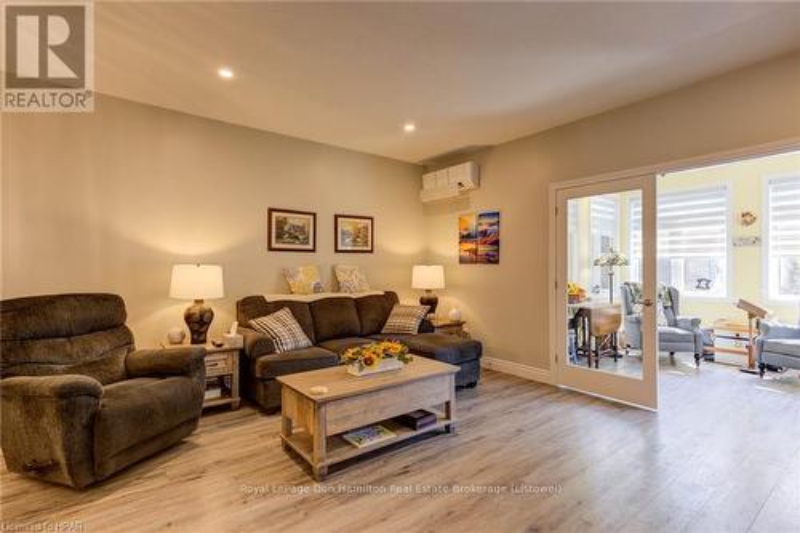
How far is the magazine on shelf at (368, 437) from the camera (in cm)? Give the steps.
Edges: (347, 442), (390, 429)
Real size ≈ 30.1 cm
Size in the image = sqrt((390 - 347)^2 + (442 - 429)^2) = 45 px
Focal length ≈ 390 px
Distance = focal length * real size / size in the image = 390 * 30.1 / 45 = 260.9 cm
